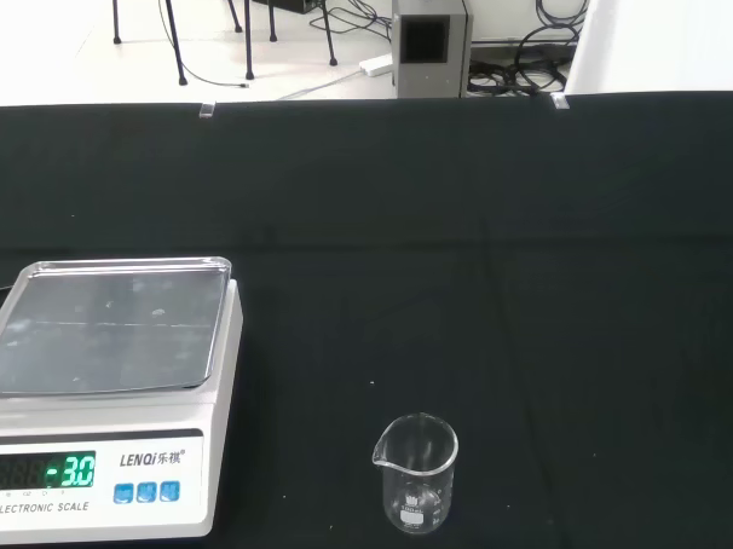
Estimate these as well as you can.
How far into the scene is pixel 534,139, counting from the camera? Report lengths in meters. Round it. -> 0.97 meters
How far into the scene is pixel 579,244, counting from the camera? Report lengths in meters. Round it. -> 0.80 meters
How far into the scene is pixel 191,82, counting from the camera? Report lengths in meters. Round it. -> 2.43 meters
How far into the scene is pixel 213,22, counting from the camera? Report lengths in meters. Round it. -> 2.81 meters
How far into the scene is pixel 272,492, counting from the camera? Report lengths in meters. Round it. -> 0.57 meters
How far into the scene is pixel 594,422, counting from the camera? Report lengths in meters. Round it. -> 0.62 meters
